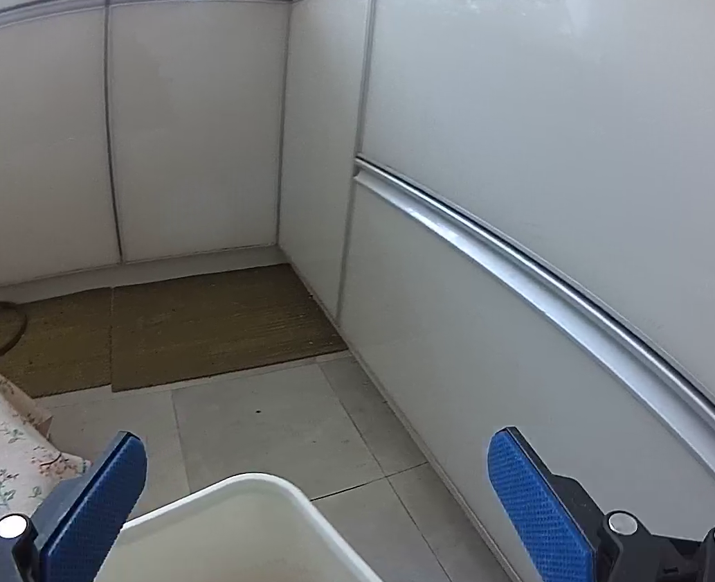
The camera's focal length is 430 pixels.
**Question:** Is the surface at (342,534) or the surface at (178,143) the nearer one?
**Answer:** The surface at (342,534)

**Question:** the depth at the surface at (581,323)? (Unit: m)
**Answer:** About 0.324 meters

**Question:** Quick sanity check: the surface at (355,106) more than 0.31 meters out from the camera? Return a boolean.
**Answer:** True

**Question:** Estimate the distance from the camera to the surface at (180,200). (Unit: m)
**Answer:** About 0.913 meters

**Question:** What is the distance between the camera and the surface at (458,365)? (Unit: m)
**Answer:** About 0.488 meters

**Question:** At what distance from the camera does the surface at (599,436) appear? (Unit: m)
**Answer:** About 0.307 meters

